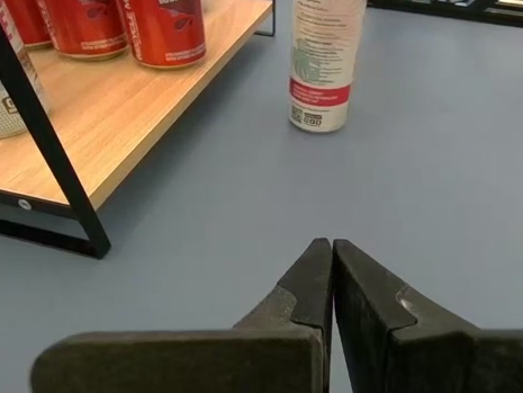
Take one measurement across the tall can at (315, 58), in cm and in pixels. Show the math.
Physical size: about 5.4 cm
Opposite edges: (291, 58), (355, 60)
Apparent size = sqrt((355 - 291)^2 + (60 - 58)^2) = 64 px
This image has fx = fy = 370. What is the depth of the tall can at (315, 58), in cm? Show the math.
Distance from the camera = focal length * physical size / apparent size = 370 * 5.4 / 64 = 31.2 cm
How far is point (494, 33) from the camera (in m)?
0.597
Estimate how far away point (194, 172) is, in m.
0.295
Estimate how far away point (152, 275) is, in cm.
22.1
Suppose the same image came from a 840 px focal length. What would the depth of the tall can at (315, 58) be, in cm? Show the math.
Distance from the camera = focal length * physical size / apparent size = 840 * 5.4 / 64 = 70.9 cm
